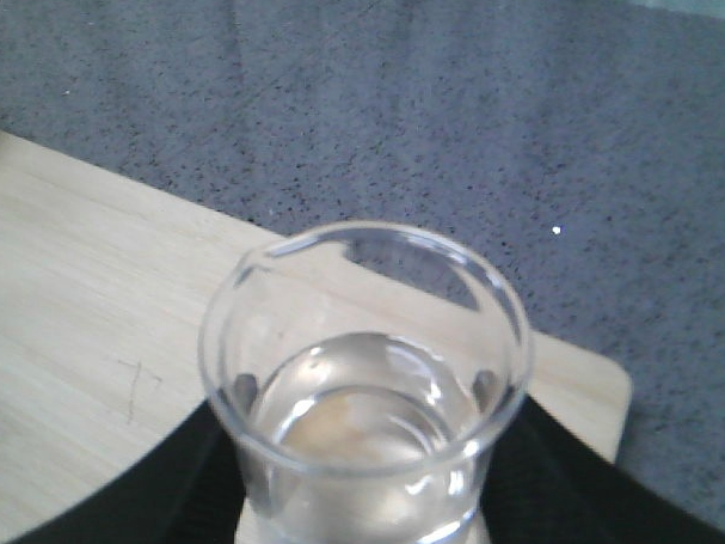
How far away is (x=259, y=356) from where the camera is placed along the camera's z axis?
0.346ft

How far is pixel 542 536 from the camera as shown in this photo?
80 millimetres

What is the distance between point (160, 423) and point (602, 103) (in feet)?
0.881

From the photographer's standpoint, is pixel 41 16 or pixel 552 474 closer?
pixel 552 474

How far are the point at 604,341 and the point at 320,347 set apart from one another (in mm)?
124

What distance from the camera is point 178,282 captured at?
0.194m

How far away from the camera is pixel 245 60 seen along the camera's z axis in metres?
0.348

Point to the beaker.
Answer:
(368, 387)

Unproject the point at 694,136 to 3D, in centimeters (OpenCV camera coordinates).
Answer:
(16.3, -6.6, 28.6)

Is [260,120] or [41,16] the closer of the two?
[260,120]

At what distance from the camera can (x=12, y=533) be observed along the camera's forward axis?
14.0 centimetres

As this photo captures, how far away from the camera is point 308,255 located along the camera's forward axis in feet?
0.333

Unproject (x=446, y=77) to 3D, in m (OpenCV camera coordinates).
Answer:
(0.048, -0.111, 0.331)

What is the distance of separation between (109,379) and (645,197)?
221 mm

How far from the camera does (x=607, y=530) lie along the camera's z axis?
0.065 metres

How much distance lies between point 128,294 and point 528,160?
0.603 feet

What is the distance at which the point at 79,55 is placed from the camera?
0.353m

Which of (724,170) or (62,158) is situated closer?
(62,158)
